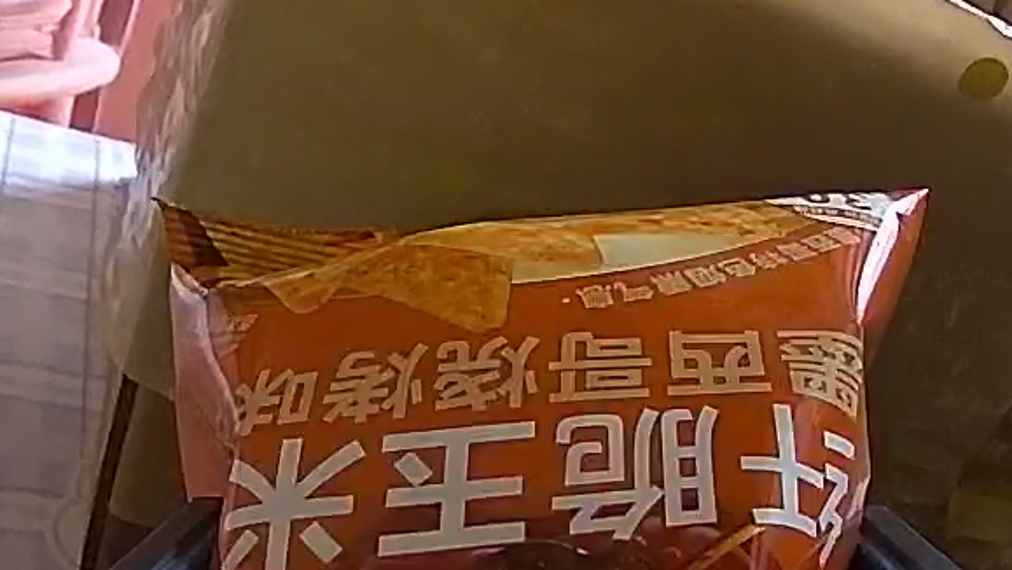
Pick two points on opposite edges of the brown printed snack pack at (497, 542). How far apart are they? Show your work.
True span ≈ 6.1 cm
Opposite edges: (219, 542), (853, 542)
Span in the image = 853 − 219 = 634 px
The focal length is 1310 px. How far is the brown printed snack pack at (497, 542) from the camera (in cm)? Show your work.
Distance from the camera = focal length × true span / span in the image = 1310 × 6.1 / 634 = 12.6 cm
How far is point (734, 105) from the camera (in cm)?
24.6
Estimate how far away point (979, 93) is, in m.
0.250
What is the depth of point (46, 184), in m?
0.455
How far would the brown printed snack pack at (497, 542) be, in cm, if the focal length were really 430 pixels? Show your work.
Distance from the camera = focal length × true span / span in the image = 430 × 6.1 / 634 = 4.1 cm
